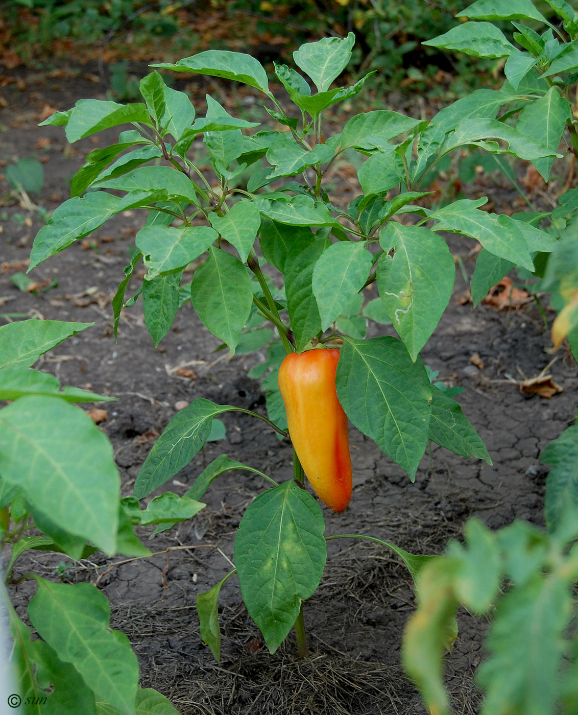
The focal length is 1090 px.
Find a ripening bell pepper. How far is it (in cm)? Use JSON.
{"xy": [317, 424], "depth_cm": 77.4}
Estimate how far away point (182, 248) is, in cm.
69.2
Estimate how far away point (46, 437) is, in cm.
58.1
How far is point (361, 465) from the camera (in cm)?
115.9
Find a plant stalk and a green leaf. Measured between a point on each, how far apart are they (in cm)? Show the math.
Plant stalk: pixel (302, 635), depth ≈ 87.6 cm
Green leaf: pixel (280, 557), depth ≈ 78.2 cm
Gap across the image ≈ 8.2 cm
Depth gap = 87.6 - 78.2 = 9.4 cm
Distance = √(gap across the image² + depth gap²) = √(8.2² + 9.4²) = 12.5 cm
